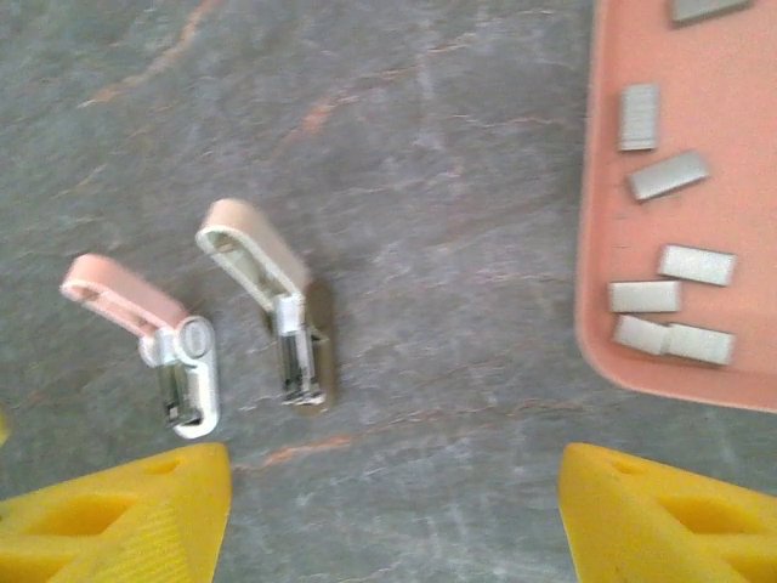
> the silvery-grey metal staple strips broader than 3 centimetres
no
